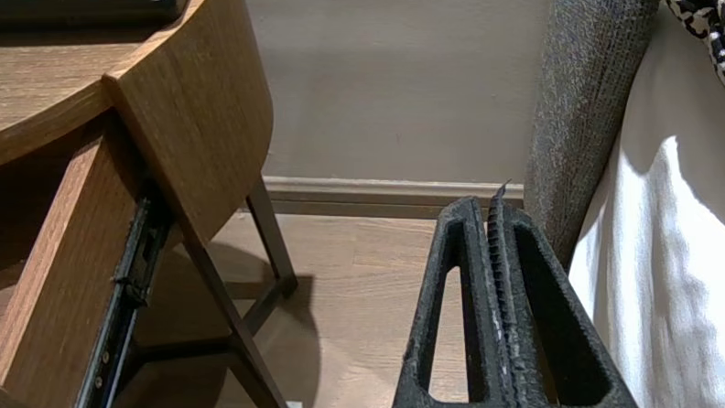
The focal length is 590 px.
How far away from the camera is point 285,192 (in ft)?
3.401

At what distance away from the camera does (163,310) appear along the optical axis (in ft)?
3.090

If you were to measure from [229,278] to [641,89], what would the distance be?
766 mm

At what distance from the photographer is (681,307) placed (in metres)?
0.286

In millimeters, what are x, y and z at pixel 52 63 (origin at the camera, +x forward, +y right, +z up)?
(361, -177, 80)

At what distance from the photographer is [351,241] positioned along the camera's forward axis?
1.040 meters

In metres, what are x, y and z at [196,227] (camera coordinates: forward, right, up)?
(0.441, -0.118, -0.018)

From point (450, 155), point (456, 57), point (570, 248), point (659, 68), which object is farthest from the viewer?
point (450, 155)

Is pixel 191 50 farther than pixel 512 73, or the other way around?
pixel 512 73

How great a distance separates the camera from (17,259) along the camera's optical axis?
15.77 inches

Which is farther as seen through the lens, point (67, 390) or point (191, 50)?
point (191, 50)

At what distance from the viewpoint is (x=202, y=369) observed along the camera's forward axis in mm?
912

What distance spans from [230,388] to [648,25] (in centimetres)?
75.2

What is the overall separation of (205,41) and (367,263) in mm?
662

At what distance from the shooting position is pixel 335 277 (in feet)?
3.258

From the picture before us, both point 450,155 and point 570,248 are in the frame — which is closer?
point 570,248

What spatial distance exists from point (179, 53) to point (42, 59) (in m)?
0.076

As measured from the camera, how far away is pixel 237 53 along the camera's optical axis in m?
0.435

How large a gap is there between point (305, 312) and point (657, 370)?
695mm

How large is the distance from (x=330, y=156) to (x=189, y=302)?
318 millimetres

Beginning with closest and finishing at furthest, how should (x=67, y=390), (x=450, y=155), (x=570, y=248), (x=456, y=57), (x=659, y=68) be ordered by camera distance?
(x=67, y=390) < (x=659, y=68) < (x=570, y=248) < (x=456, y=57) < (x=450, y=155)

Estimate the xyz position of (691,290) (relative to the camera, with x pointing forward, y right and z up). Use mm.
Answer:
(280, 167, -44)

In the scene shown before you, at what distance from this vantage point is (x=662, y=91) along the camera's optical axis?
1.186 feet
